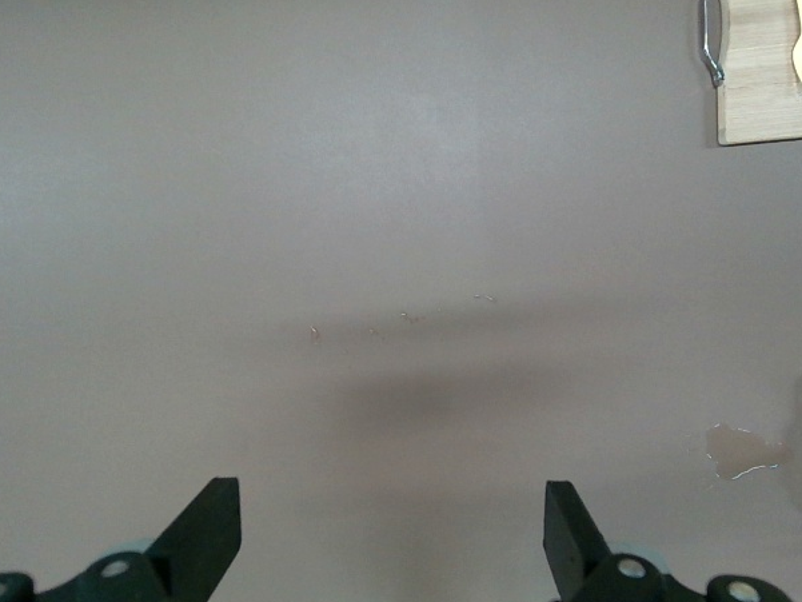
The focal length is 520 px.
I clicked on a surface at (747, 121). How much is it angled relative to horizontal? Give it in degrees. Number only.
2
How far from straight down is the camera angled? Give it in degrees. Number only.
11
